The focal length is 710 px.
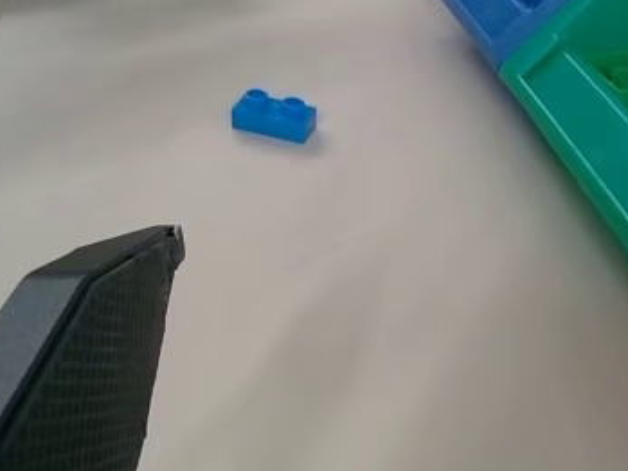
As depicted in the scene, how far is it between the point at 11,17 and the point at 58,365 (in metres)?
0.32

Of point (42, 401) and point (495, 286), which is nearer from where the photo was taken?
point (42, 401)

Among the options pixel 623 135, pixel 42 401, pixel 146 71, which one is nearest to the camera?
pixel 42 401

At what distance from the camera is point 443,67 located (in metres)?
0.34

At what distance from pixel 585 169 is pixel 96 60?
0.706ft

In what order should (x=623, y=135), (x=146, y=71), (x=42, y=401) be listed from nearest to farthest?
(x=42, y=401)
(x=623, y=135)
(x=146, y=71)

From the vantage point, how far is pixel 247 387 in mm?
192

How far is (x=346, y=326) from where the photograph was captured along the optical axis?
8.22 inches

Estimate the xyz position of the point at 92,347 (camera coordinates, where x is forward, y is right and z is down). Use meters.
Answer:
(0.075, -0.022, 0.011)

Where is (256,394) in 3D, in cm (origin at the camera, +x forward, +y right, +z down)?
(19.0, -1.4, 4.1)

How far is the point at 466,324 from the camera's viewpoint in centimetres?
21.0

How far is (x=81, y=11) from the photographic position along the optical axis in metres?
0.36

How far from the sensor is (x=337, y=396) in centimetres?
19.0

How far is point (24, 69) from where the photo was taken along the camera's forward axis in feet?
1.02

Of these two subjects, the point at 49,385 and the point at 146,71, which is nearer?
the point at 49,385

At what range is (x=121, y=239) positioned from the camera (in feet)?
0.30

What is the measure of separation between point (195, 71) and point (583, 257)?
187 mm

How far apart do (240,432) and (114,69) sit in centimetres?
19.4

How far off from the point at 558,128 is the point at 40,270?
0.674 feet

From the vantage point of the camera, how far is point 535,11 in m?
0.28

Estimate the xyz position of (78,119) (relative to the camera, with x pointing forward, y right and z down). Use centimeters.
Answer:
(28.5, -9.1, -4.6)

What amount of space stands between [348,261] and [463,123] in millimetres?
102

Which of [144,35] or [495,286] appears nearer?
[495,286]
